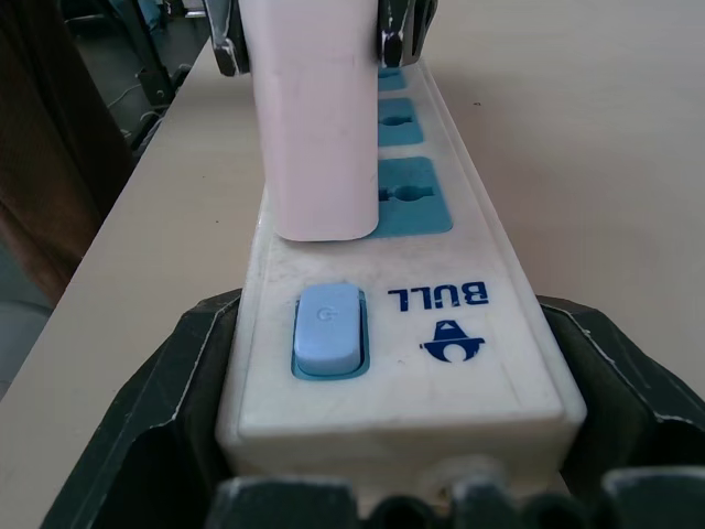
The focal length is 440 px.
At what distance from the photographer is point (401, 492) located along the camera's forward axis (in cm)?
6.8

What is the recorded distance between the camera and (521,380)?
0.066 m

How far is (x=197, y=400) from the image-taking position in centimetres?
6.2

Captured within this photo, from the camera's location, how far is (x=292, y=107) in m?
0.072

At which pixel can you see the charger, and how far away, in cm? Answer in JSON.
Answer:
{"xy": [316, 120], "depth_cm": 7.4}

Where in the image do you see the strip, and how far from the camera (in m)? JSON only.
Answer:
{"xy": [441, 330], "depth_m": 0.074}

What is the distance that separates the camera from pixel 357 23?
66 mm

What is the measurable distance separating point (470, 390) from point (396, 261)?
2.9 cm

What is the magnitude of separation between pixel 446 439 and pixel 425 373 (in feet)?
0.033

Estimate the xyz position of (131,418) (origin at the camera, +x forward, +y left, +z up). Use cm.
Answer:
(5.9, 2.9, -2.1)

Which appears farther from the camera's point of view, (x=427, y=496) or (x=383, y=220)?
(x=383, y=220)

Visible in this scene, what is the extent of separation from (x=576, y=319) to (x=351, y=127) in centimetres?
5.1

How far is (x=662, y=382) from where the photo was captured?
61 millimetres

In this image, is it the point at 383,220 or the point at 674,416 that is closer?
the point at 674,416

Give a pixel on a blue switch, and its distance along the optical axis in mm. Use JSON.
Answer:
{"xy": [327, 330], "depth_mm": 71}

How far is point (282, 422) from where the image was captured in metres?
0.063

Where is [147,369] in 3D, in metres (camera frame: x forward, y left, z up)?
(0.066, 0.030, -0.016)

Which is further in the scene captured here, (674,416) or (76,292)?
(76,292)

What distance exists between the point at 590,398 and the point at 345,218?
52 mm

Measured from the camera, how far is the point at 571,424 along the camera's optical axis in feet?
0.208
